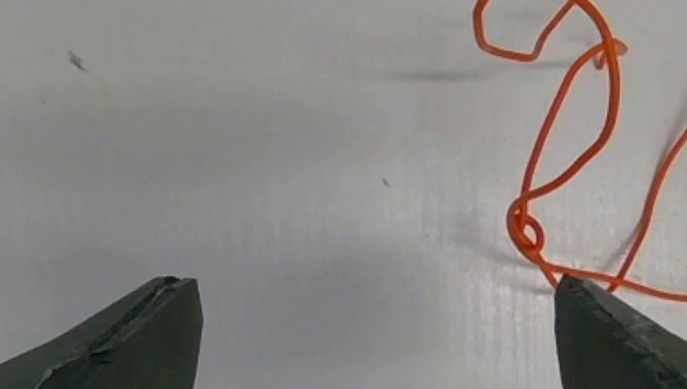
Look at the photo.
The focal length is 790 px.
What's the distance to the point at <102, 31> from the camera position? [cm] About 22.4 cm from the camera.
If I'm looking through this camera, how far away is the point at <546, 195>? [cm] It's roughly 22.4 cm from the lens.
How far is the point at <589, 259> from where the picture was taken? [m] That's 0.224 m.
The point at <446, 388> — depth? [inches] 8.7 in.
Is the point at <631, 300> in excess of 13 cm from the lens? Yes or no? Yes
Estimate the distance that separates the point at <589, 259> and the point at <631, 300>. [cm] About 1.7 cm.
